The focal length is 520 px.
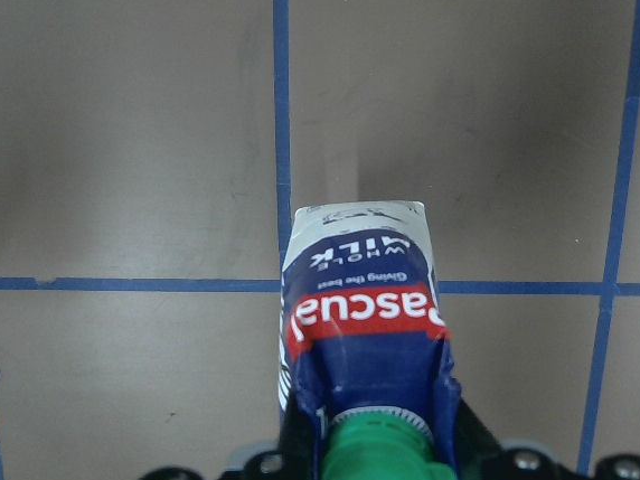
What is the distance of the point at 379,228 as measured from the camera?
0.18 meters

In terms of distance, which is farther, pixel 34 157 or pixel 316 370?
pixel 34 157

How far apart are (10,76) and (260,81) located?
17.3 centimetres

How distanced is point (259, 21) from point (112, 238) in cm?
18.8

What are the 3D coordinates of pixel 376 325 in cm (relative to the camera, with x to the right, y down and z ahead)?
(1.5, 2.3, 14.2)

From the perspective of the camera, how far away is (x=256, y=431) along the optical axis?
422 mm

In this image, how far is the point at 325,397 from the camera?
0.453 ft

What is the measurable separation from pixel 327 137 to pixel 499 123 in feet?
0.39

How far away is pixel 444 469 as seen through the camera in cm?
12.8

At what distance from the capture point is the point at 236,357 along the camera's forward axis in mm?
406

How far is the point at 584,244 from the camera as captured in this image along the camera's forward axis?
0.37 metres

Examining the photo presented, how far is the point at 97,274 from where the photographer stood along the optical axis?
0.39 meters

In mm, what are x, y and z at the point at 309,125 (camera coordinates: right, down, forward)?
(-7, -79, 356)

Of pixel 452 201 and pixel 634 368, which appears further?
pixel 634 368

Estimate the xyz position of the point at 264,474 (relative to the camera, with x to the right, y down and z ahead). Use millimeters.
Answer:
(-12, 49, 110)

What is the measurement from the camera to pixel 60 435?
434 mm

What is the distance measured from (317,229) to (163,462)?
32.7 centimetres

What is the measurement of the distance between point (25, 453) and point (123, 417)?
94 mm

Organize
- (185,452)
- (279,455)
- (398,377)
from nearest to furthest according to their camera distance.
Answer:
(279,455) → (398,377) → (185,452)

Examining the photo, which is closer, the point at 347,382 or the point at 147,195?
the point at 347,382

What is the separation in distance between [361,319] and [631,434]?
1.231ft

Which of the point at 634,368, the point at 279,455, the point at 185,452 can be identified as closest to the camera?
the point at 279,455

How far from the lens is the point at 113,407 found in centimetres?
42.4
